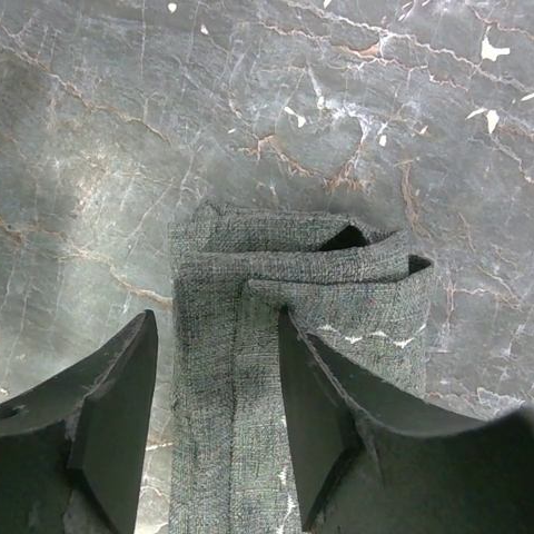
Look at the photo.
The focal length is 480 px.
> Relative to the TCP, is the cloth @ (x=253, y=264) off to the right? (Y/N)
Y
